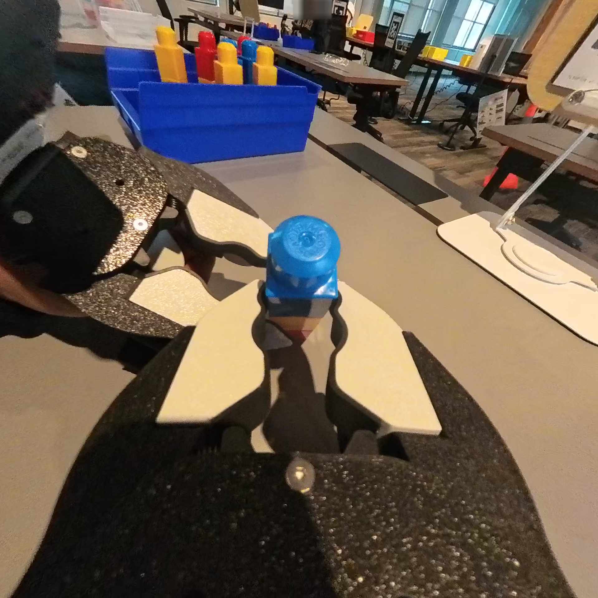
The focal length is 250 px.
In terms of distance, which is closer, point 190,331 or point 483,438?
point 483,438

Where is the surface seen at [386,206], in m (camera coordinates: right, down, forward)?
(0.137, -0.146, 0.394)

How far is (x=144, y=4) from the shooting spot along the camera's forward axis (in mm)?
4507

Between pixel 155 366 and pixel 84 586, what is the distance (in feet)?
0.150

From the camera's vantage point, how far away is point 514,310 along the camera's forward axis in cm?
27.7

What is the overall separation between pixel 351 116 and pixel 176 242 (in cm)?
461.6

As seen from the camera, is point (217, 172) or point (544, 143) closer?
point (217, 172)

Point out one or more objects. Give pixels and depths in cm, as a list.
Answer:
- floor sign (491, 110): 311.6 cm

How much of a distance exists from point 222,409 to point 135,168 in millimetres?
133

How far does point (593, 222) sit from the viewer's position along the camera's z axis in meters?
1.531

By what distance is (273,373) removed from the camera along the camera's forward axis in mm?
193

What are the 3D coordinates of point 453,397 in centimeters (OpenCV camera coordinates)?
(4.2, 2.7, 6.8)

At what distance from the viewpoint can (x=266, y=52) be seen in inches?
15.07

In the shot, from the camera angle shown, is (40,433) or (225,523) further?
(40,433)

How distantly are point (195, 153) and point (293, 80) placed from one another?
0.243m

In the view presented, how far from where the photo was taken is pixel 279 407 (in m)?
0.178

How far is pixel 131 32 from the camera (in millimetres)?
1309

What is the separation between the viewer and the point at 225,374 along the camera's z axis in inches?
2.87
